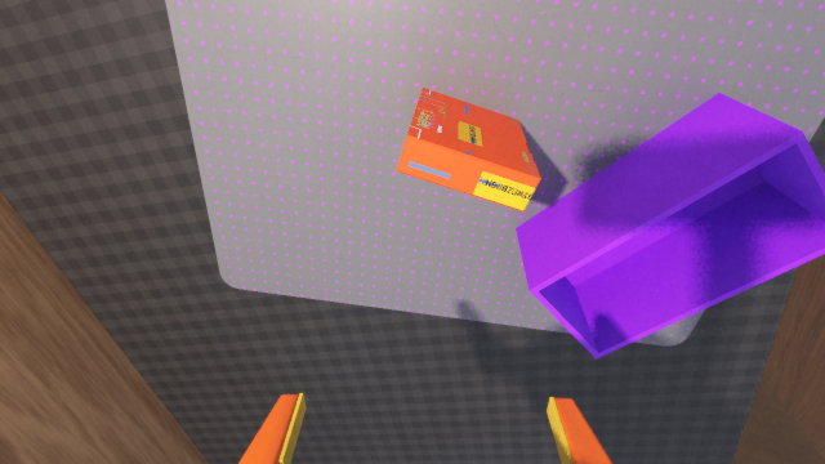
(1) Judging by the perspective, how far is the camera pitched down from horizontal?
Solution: 58°
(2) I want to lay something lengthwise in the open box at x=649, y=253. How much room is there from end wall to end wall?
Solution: 11.6 cm
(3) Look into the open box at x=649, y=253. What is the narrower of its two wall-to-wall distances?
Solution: 5.5 cm
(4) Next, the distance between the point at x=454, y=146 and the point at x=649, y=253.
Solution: 15.9 cm
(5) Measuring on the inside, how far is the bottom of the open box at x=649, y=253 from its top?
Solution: 5.7 cm
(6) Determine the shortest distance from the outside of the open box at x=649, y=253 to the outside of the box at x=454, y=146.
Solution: 4.7 cm
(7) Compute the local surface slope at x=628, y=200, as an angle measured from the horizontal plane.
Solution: 90°
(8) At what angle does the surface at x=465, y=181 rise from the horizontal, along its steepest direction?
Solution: 0°
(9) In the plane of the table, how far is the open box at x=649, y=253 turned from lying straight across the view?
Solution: 44°
